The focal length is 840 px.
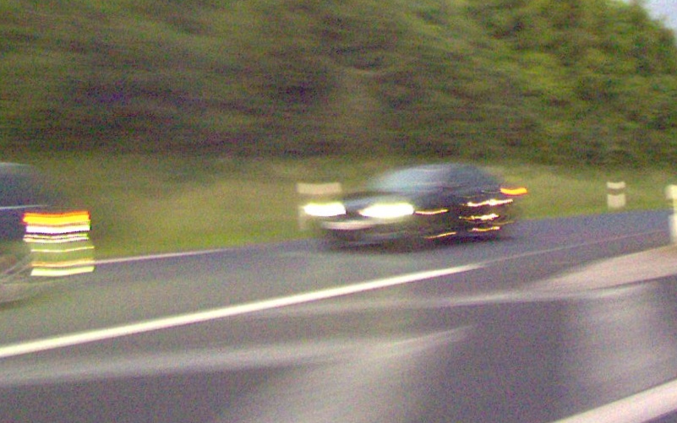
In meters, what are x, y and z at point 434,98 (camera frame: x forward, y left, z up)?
(31.30, -3.52, 4.04)

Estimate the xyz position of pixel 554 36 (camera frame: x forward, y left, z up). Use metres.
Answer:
(41.56, -10.39, 8.23)

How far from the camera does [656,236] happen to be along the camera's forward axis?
53.4 feet

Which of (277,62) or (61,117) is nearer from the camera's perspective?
(61,117)

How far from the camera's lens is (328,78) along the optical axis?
26.6m

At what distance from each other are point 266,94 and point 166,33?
11.8 feet

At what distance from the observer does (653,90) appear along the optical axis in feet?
157

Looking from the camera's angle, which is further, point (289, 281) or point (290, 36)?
point (290, 36)

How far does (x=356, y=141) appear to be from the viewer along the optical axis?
28176 mm

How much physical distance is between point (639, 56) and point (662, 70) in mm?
2261

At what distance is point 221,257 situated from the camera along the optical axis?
1301 cm

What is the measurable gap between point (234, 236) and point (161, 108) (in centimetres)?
631

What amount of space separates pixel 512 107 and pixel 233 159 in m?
16.9

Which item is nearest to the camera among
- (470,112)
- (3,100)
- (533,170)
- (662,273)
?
(662,273)

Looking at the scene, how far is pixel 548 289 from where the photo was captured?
9630 mm

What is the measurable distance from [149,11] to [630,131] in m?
31.0

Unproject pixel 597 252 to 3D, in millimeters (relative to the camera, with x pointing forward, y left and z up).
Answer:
(13214, -3869, -584)

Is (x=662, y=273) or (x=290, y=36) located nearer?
(x=662, y=273)

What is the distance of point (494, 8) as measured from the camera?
42147 millimetres

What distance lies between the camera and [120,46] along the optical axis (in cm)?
1977

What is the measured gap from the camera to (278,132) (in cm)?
2657

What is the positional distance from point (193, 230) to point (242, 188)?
367 cm

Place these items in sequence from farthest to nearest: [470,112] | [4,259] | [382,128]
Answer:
[470,112] → [382,128] → [4,259]
